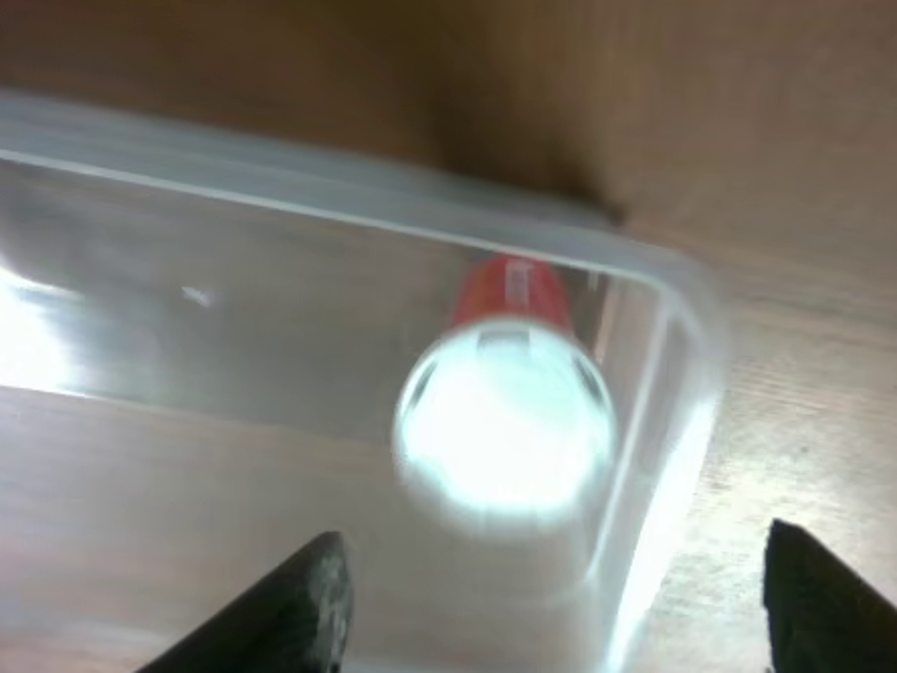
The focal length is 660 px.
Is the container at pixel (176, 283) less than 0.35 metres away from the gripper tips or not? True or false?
true
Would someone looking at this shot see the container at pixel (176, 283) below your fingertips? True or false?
false
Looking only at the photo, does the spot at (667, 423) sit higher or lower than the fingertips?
higher
